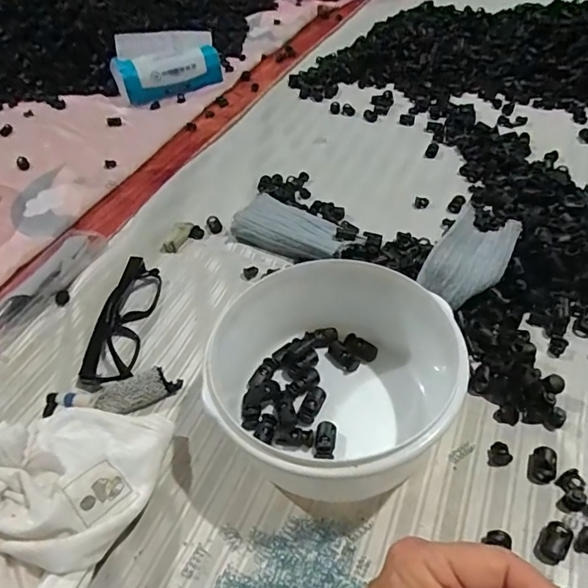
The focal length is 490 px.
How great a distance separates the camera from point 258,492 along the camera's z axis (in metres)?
0.327

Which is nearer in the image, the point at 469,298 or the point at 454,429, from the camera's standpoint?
the point at 454,429

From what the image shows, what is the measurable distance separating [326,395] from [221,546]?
122mm

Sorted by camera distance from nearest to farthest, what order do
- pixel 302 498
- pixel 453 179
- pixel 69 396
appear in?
pixel 302 498, pixel 69 396, pixel 453 179

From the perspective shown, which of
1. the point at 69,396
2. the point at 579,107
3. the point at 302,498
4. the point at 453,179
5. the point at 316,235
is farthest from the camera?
the point at 579,107

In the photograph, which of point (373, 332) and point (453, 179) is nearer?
point (373, 332)

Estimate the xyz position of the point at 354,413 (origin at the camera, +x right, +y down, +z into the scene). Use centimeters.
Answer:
(4.4, 8.7, 35.9)

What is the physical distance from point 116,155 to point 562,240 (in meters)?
0.562

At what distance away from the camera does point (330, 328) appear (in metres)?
0.404

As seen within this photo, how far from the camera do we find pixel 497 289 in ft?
1.319

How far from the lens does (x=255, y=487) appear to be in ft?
1.082

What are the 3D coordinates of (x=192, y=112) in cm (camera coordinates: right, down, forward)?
(-16.0, -28.8, 78.2)

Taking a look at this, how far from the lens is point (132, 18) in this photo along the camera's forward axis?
89.6 centimetres

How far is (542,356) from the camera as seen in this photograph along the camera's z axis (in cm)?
38.2

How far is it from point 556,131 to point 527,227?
0.803ft

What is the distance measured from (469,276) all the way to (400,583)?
0.822 ft

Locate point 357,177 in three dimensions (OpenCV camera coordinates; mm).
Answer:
(76, -139, 588)

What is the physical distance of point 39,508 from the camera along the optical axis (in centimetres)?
28.3

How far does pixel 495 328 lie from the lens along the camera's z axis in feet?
1.304

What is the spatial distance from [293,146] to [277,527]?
0.477m

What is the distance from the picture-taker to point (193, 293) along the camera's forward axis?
46.8 cm

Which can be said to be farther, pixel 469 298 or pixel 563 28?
pixel 563 28

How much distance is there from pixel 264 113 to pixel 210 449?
0.528m
